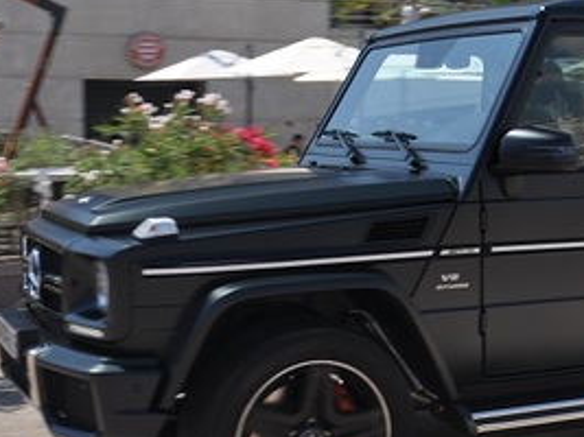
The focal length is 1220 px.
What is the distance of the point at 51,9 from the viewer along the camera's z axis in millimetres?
12880

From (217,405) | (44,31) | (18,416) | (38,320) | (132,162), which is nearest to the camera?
(217,405)

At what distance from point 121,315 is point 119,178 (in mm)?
5000

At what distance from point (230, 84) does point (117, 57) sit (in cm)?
235

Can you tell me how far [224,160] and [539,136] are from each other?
4861mm

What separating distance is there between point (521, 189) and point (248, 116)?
1830cm

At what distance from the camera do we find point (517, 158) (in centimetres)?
443

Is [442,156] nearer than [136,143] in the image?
Yes

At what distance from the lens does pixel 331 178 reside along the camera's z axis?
4815 mm

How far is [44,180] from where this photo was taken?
389 inches

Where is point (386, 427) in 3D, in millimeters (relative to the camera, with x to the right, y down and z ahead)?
(342, 756, 4447)

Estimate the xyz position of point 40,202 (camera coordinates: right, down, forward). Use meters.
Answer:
(-1.95, -0.13, 9.74)

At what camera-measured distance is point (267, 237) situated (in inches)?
170

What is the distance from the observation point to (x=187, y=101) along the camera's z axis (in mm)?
9564

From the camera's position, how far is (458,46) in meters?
5.18

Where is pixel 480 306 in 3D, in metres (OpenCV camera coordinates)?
(0.71, 0.34, 4.61)

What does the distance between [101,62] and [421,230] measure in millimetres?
21406

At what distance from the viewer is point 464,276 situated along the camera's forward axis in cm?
457

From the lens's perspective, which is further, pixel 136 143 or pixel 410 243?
pixel 136 143

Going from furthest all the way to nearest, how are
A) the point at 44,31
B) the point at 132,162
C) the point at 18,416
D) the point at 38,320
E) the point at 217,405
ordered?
the point at 44,31
the point at 132,162
the point at 18,416
the point at 38,320
the point at 217,405

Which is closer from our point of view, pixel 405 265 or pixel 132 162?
pixel 405 265

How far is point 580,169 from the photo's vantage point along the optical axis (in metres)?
4.83

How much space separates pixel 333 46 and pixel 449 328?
13.7m
